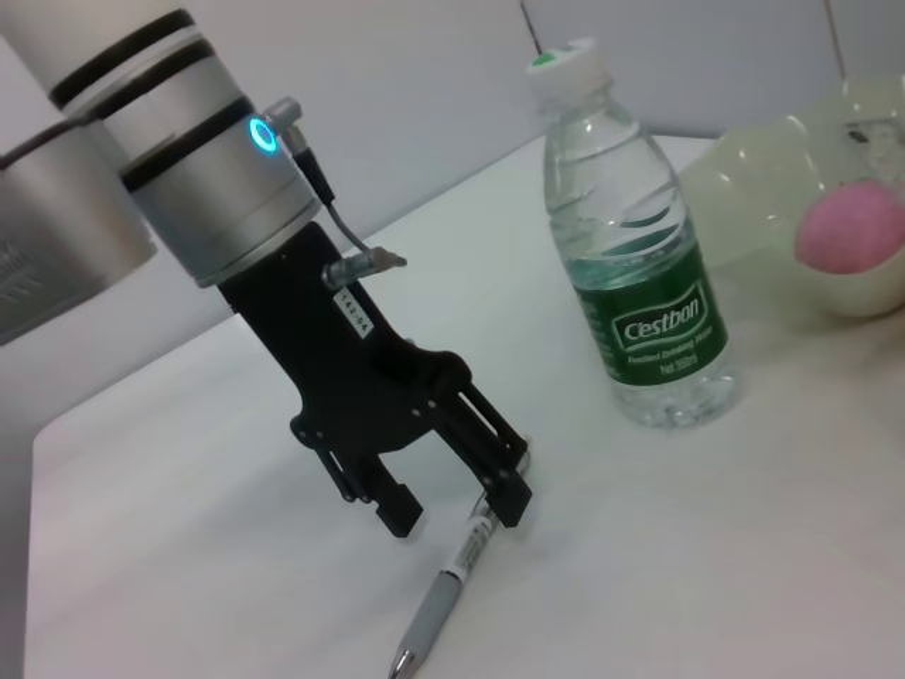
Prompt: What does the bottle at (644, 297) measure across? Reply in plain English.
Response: Close to 5.7 centimetres.

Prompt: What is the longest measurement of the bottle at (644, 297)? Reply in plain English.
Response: Around 17.6 centimetres, longest side.

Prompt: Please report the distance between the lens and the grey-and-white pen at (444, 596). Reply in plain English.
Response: The grey-and-white pen at (444, 596) sits about 35.9 centimetres away.

